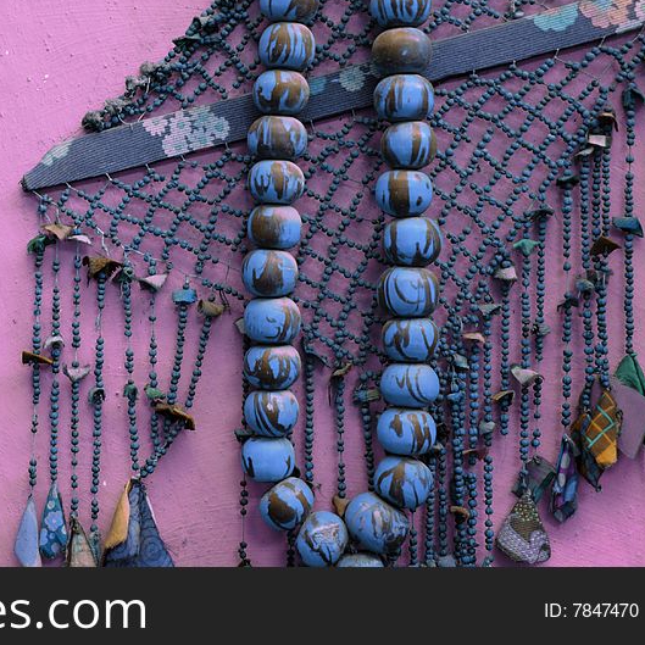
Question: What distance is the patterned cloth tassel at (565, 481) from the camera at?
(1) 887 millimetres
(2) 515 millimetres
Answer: (1) 887 millimetres

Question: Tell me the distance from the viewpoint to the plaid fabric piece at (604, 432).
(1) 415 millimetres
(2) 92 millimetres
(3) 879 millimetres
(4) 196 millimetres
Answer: (3) 879 millimetres

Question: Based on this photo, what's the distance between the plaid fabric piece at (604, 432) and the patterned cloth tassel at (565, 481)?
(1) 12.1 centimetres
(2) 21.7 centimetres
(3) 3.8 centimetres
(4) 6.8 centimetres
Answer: (3) 3.8 centimetres

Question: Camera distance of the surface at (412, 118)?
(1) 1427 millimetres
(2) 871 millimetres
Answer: (2) 871 millimetres

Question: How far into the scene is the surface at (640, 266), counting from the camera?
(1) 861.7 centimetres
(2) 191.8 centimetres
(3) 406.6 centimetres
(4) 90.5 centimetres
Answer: (4) 90.5 centimetres

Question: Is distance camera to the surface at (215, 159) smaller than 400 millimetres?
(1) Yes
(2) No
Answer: (2) No

